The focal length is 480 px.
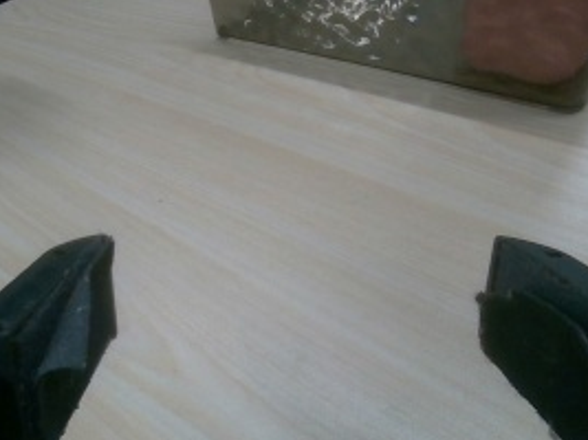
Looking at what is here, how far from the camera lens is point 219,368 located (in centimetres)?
17.2

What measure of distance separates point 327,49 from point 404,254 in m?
0.173

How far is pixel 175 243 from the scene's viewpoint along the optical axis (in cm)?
22.0

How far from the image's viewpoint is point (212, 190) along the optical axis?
24.3cm

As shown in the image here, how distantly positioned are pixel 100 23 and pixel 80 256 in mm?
418

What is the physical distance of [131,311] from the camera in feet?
0.635

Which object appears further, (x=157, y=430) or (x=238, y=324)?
(x=238, y=324)

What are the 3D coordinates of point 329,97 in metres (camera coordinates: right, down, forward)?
(0.021, -0.074, 0.294)

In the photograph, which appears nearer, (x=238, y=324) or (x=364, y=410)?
(x=364, y=410)

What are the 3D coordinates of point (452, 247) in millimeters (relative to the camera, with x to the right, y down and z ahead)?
(65, 11, 204)

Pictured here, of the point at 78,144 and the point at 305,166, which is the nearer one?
the point at 305,166

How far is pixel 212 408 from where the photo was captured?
162 millimetres

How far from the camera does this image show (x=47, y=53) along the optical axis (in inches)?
15.42

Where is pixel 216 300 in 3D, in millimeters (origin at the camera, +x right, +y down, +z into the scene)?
(-32, 33, 194)

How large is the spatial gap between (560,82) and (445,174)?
80 millimetres

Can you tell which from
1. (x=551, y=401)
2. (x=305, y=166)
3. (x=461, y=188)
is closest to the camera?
(x=551, y=401)

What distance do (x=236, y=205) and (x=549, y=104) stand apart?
0.173m

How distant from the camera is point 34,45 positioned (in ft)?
1.348

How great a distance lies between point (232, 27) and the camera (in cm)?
35.7

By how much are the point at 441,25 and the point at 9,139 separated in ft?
0.897

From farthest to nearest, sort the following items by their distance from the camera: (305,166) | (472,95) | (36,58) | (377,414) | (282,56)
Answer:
(36,58) → (282,56) → (472,95) → (305,166) → (377,414)

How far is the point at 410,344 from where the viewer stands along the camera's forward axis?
0.569 ft

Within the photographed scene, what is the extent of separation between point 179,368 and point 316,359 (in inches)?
1.98
